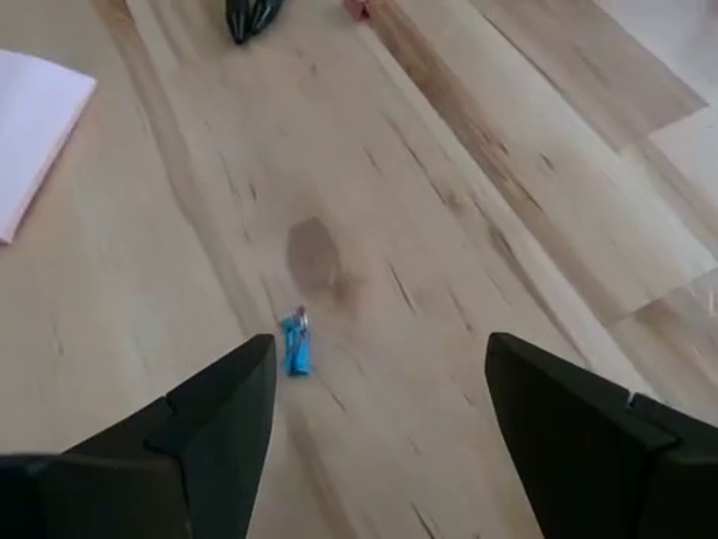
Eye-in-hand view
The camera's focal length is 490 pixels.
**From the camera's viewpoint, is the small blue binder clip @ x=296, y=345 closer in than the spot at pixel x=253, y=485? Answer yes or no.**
No

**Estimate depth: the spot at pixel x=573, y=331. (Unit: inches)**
5.6 in

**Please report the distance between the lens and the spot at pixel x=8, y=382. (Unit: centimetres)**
13.9 cm

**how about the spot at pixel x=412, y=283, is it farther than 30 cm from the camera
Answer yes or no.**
No

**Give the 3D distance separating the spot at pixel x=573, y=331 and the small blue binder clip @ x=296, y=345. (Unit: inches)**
3.2 in

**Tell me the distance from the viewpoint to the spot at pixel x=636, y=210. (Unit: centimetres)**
16.0 cm

